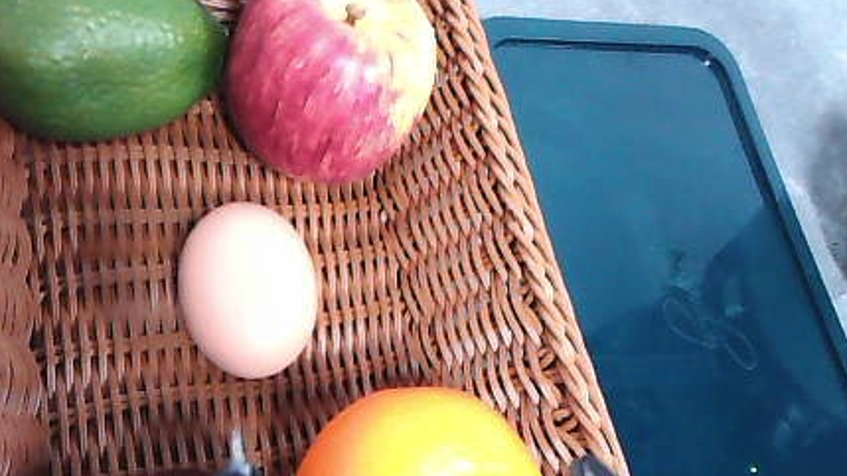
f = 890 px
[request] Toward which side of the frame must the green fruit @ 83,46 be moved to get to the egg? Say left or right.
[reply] right
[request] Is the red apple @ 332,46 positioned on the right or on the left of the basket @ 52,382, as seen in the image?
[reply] right
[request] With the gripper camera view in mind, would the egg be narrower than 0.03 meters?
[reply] no
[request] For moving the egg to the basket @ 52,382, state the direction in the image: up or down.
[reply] down
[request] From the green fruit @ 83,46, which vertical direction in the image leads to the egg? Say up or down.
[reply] down
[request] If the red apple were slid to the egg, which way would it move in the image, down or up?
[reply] down
